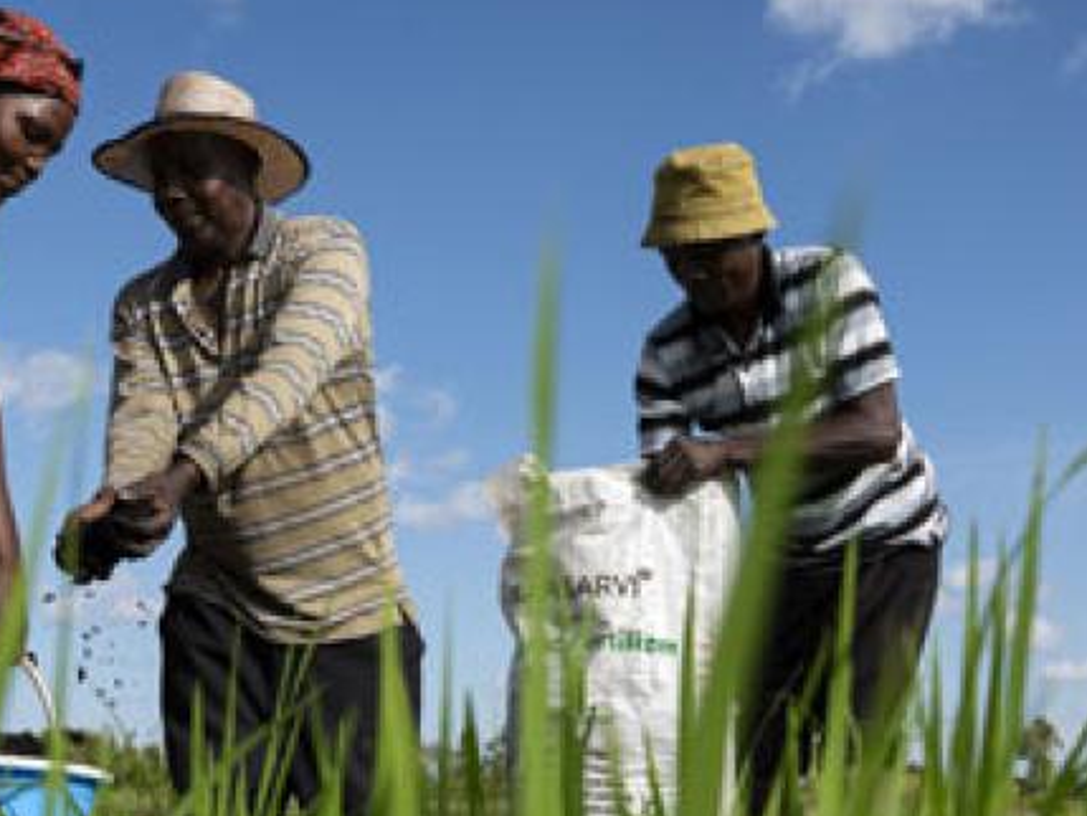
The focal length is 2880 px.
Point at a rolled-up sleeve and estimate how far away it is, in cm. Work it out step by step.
Position in the image: (290, 356)
Edge pixels: (206, 480), (363, 242)
Size in the image = sqrt((363 - 206)^2 + (480 - 242)^2) = 285 px
Real size ≈ 45.6 cm
Distance from the camera = focal length * real size / size in the image = 2880 * 45.6 / 285 = 460.8 cm
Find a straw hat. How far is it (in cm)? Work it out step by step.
Position in the image: (206, 117)
Edge pixels: (100, 145), (305, 153)
Size in the image = sqrt((305 - 100)^2 + (153 - 145)^2) = 205 px
Real size ≈ 34.7 cm
Distance from the camera = focal length * real size / size in the image = 2880 * 34.7 / 205 = 487.5 cm
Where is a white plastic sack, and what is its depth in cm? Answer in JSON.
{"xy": [622, 629], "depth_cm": 477.4}
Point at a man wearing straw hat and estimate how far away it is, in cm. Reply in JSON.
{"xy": [249, 459], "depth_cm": 474.2}
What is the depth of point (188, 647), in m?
4.914
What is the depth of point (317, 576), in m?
4.797
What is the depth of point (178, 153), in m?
4.776
